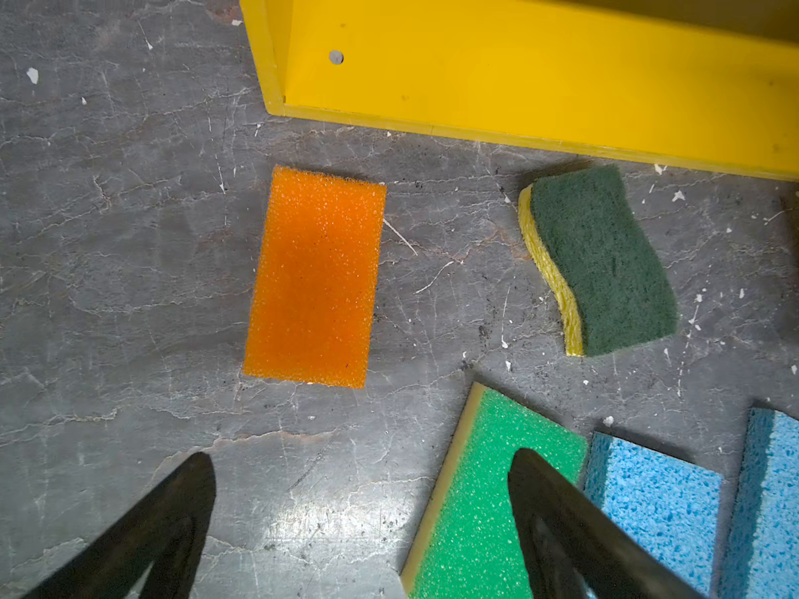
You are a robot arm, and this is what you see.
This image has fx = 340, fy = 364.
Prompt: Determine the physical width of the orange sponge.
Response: 68mm.

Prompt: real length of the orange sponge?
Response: 113mm.

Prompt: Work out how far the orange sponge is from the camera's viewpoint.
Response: 192mm.

